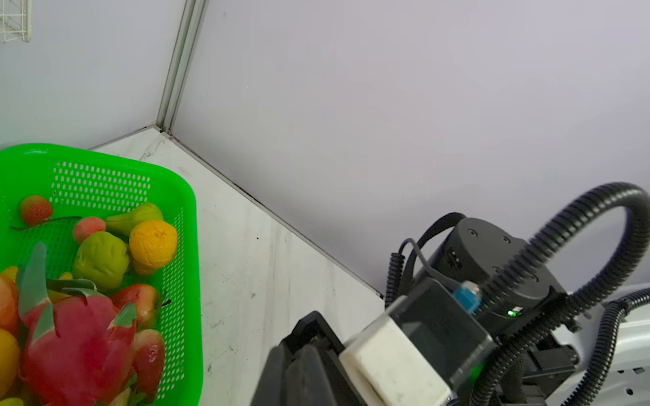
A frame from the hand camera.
What's the camera's distance to the fake fruits at 77,347? Give it in cm. Number only.
=> 29.1
Let me know the depth of the surface at 77,34. Give it in cm. Number only.
=> 46.2
Tell me: the surface at 353,349 or the surface at 562,146, which is nearer the camera?
=> surface at 353,349
